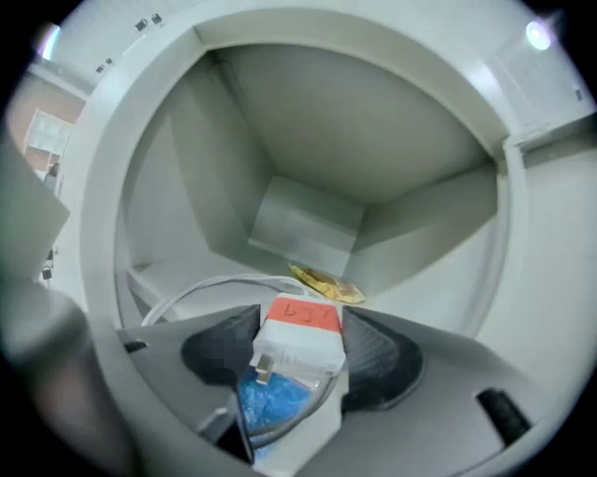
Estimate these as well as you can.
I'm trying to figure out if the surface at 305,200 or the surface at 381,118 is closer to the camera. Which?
The surface at 381,118
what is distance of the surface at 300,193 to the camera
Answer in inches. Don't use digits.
Seventeen inches
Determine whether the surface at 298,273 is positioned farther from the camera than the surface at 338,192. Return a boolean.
False
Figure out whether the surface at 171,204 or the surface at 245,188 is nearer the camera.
The surface at 171,204
